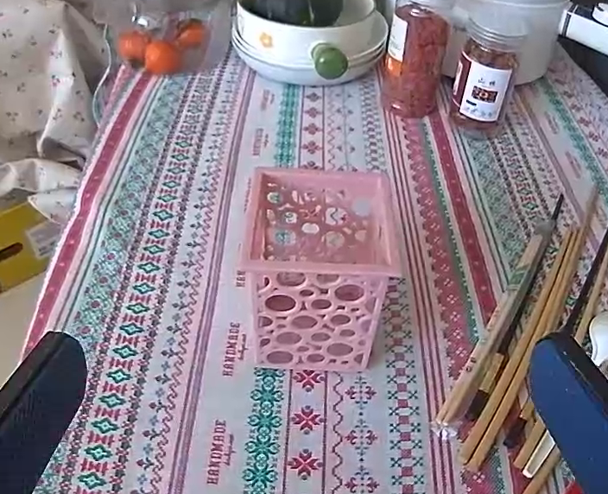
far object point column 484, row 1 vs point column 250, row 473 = Point column 484, row 1.
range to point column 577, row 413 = 9 centimetres.
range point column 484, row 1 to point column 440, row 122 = 14 centimetres.
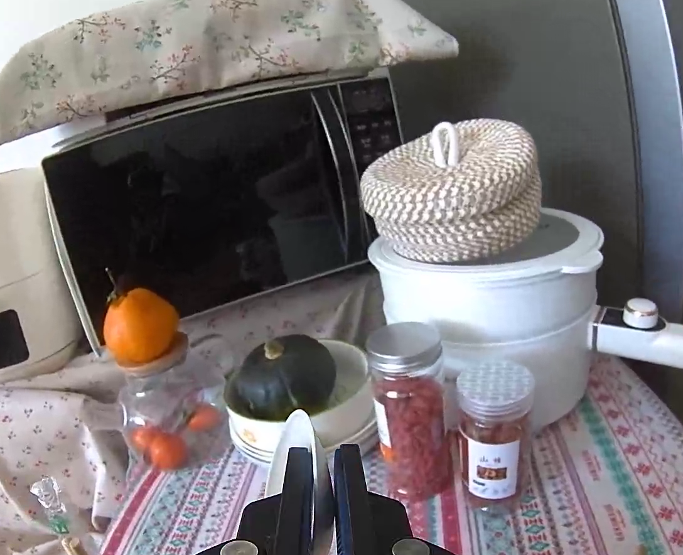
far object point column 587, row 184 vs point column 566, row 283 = Point column 587, row 184.
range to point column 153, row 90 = 46 centimetres.
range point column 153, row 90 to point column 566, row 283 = 46 centimetres.
